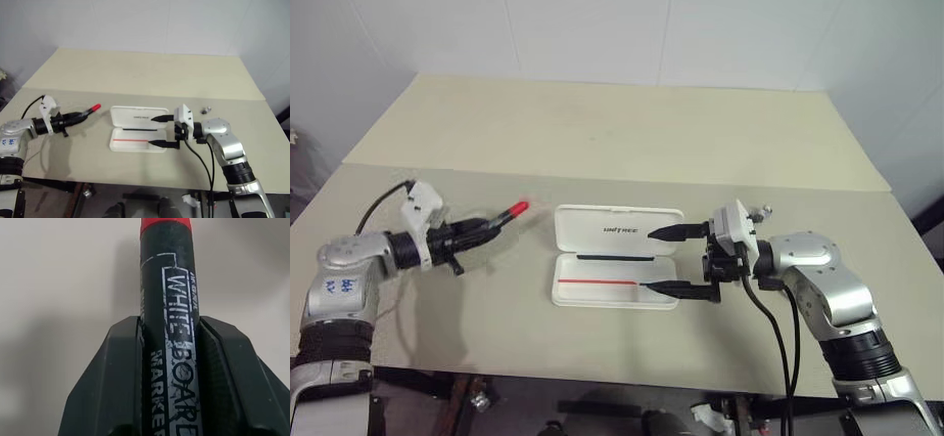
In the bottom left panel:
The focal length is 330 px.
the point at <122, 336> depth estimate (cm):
7.7
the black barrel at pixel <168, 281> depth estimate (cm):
9.1
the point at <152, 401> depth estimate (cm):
7.5
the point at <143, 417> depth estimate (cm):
7.4
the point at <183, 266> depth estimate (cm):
9.4
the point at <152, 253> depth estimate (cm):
9.8
